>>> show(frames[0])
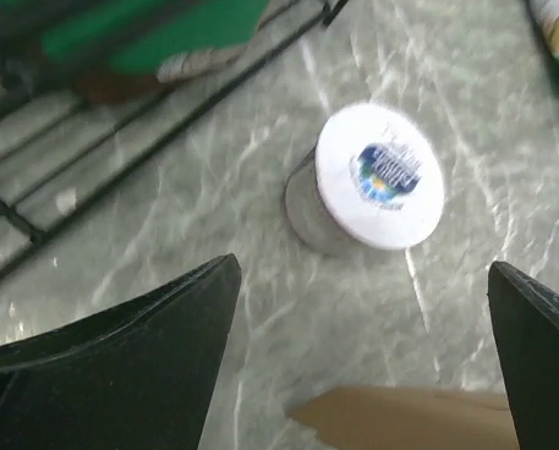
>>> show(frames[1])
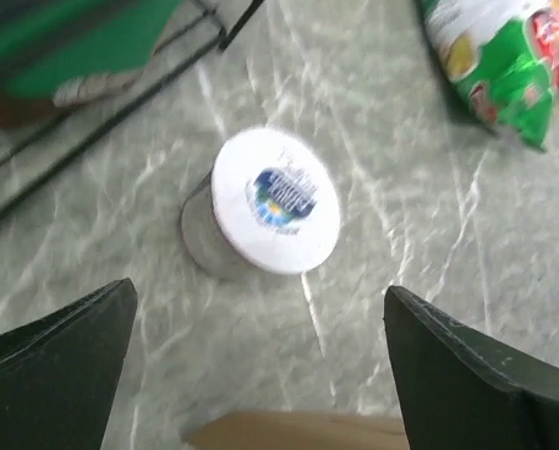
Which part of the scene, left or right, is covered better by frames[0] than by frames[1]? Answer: Left
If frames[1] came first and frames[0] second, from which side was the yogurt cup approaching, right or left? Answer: Left
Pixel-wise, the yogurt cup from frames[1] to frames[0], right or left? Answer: Right
